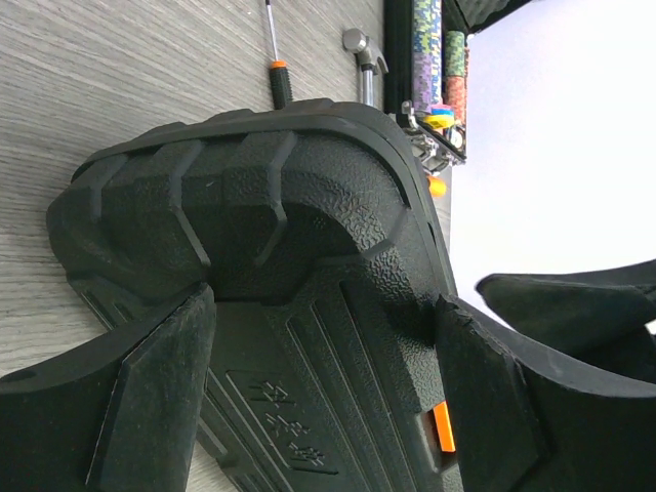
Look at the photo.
Question: The spot at pixel [323, 121] or the spot at pixel [72, 335], farther from camera?
Answer: the spot at pixel [72, 335]

Question: How much farther from the viewer is the spot at pixel [281, 92] than the spot at pixel [167, 52]? Measure in cm.
Answer: 8.0 centimetres

Question: I'm wondering how far the spot at pixel [72, 335] is from the spot at pixel [103, 185]. Measure in cm.
Answer: 7.8 centimetres

Question: Which is the far one, the spot at pixel [103, 185] or the spot at pixel [486, 386]?
Answer: the spot at pixel [103, 185]

Question: What's the distance between the spot at pixel [323, 121] and the spot at pixel [167, 52]? Measure in cm.
Answer: 14.4 centimetres

Question: What's the z-distance of the spot at pixel [283, 24] from the camera? Measure in cm.
Answer: 32.6 centimetres

Question: Length of the straight line joining the spot at pixel [281, 92] and the spot at pixel [283, 24]? Measure in cm.
Answer: 5.8 centimetres

